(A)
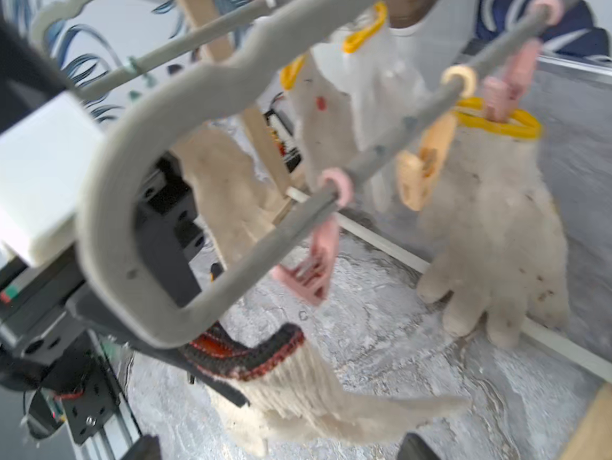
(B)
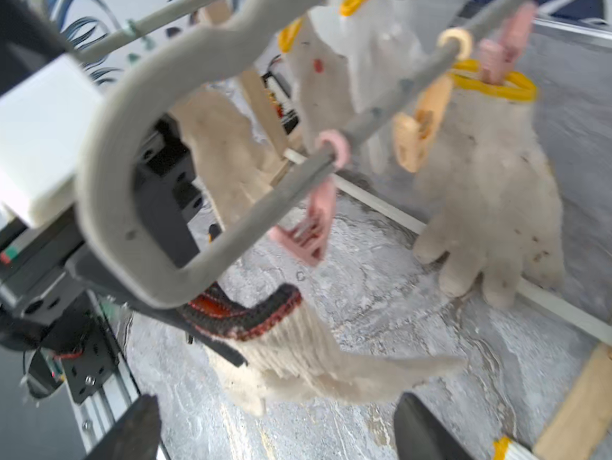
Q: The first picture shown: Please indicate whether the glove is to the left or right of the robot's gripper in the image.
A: right
